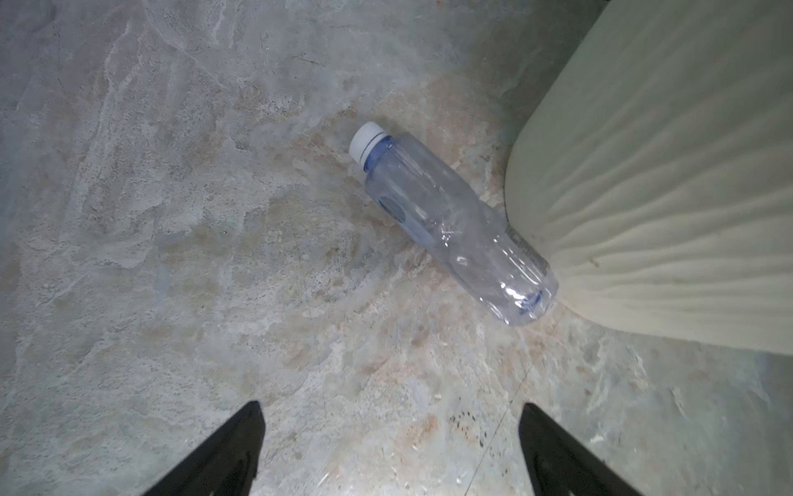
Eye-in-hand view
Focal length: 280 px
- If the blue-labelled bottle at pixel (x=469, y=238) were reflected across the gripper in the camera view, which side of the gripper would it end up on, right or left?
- left
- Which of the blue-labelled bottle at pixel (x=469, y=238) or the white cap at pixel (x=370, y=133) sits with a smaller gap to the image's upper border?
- the white cap
